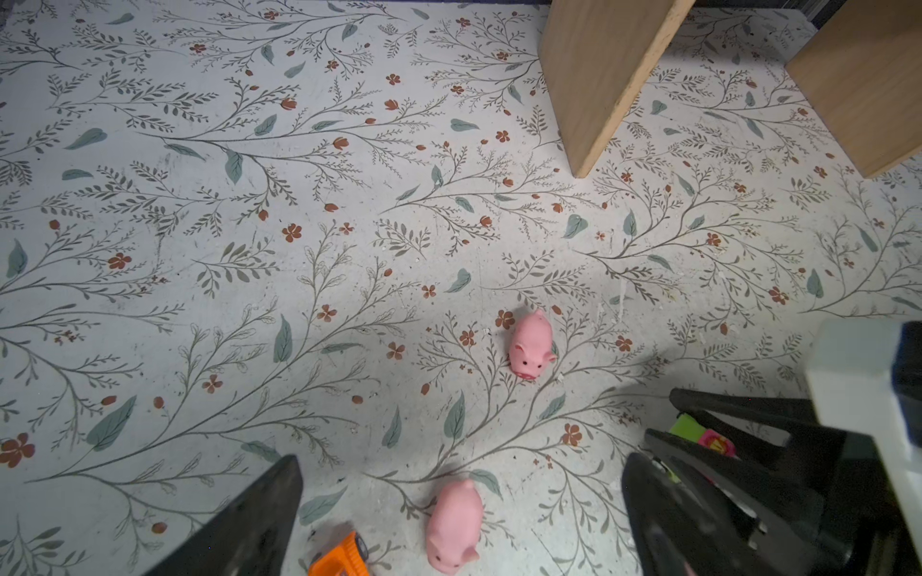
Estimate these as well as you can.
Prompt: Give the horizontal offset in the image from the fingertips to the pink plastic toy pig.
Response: Left by 0.3 centimetres.

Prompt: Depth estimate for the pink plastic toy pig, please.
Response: 19.2 centimetres.

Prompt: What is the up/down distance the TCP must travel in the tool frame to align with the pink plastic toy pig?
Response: Down by 11.7 centimetres.

